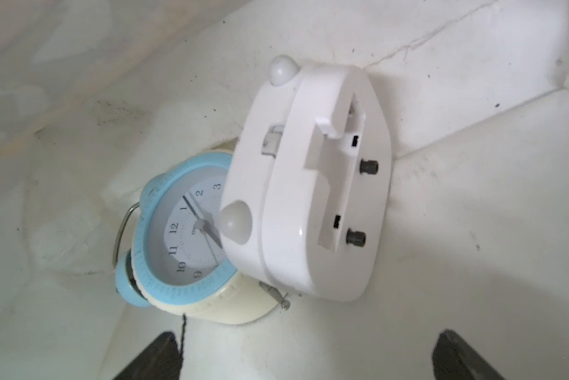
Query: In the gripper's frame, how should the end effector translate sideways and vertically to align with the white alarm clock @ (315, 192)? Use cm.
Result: 0.2 centimeters right / 3.5 centimeters up
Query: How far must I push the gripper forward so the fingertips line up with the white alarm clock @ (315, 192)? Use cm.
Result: About 3.5 centimeters
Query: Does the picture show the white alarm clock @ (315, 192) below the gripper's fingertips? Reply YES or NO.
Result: NO
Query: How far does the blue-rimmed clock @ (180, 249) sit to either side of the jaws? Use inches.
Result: 2.5 inches left
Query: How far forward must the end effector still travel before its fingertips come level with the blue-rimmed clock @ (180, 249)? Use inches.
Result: About 2.2 inches
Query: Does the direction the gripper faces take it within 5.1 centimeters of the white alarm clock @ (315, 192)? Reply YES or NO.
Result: YES
